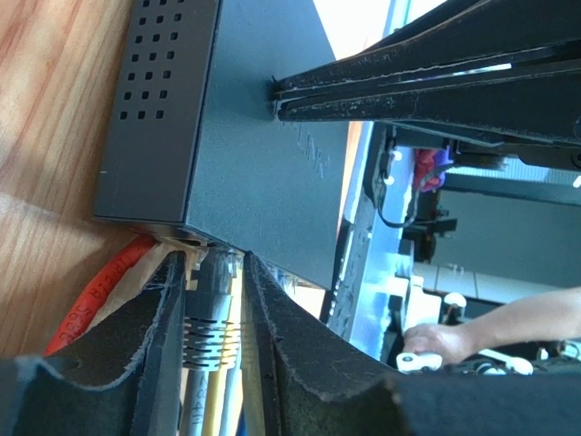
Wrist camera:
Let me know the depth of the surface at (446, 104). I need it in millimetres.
134 millimetres.
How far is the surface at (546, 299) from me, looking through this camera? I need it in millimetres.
About 1055 millimetres.
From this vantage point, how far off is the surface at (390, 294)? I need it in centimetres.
I'd say 100.6 centimetres.
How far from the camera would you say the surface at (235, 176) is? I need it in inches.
Maybe 5.2 inches.
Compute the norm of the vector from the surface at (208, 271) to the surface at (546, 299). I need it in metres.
approx 1.051 metres
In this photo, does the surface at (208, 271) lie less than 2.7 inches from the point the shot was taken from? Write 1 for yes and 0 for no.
0
